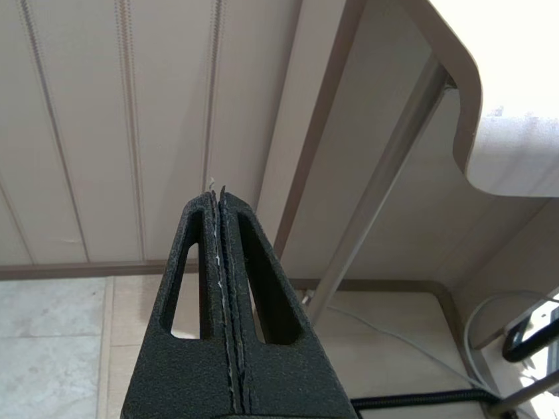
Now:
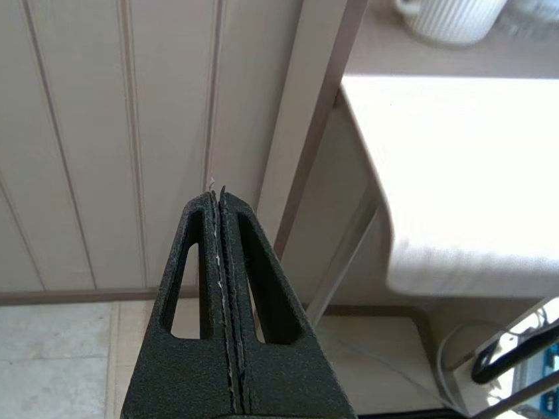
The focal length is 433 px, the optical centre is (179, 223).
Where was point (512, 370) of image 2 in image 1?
[547, 349]
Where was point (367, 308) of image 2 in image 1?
[384, 283]
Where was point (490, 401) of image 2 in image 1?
[523, 381]
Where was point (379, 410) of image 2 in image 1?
[401, 392]
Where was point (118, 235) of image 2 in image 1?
[112, 193]
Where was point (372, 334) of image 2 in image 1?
[390, 310]
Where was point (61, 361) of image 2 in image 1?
[50, 339]
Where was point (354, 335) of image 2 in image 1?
[371, 311]
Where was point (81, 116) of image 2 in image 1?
[66, 37]
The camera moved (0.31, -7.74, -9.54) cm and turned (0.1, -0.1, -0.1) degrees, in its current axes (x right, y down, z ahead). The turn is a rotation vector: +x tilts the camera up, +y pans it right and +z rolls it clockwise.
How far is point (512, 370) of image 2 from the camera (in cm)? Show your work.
In image 1: (547, 349)
Lens distortion: small
Without the rotation = (547, 349) rotated by (-0.1, 0.1, 0.1) degrees = (548, 351)
Parallax in x = 548 − 512 = 36 px
Pixels from centre = 548 − 179 = 369 px
Depth = (focal length × move right − pixels from centre × move ahead) ÷ parallax = (433 × 0.31 − 369 × (-9.54)) ÷ 36 = (134.23 − (-3520.26)) ÷ 36 = 3654.49 ÷ 36 = 101.5 cm
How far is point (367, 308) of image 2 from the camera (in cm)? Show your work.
In image 1: (384, 283)
Lens distortion: small
Without the rotation = (384, 283) rotated by (-0.1, 0.1, 0.1) degrees = (385, 284)
Parallax in y = 284 − 308 = -24 px
Pixels from centre = 284 − 223 = 61 px
Depth = (focal length × move down − pixels from centre × move ahead) ÷ parallax = (433 × (-7.74) − 61 × (-9.54)) ÷ (-24) = (-3351.42 − (-581.94)) ÷ (-24) = -2769.48 ÷ (-24) = 115.4 cm
